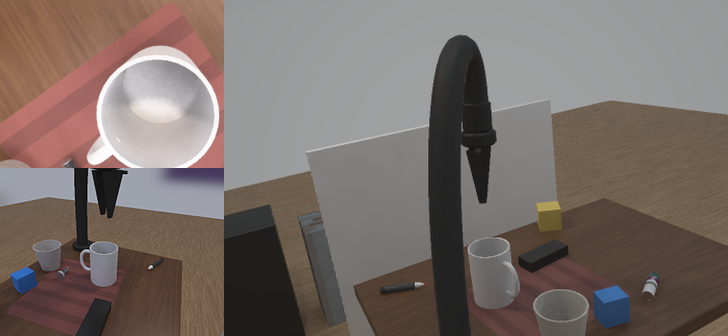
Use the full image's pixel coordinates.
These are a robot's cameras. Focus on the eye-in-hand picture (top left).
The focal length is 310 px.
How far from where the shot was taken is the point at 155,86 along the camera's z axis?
32.2 cm

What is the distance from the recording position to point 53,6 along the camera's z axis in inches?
13.01

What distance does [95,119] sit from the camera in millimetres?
344

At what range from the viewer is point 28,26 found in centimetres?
33.9

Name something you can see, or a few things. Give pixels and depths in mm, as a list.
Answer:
- mug [155,113]: 327 mm

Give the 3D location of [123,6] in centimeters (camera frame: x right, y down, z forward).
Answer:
(1.2, -8.0, 31.8)

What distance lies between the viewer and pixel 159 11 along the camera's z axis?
0.312 m

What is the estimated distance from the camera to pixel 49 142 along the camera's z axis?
35.8 centimetres

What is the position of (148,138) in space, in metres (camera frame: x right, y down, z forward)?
(0.033, 0.048, 0.281)

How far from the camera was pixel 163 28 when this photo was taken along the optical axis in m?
0.315

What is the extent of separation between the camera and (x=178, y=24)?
311mm
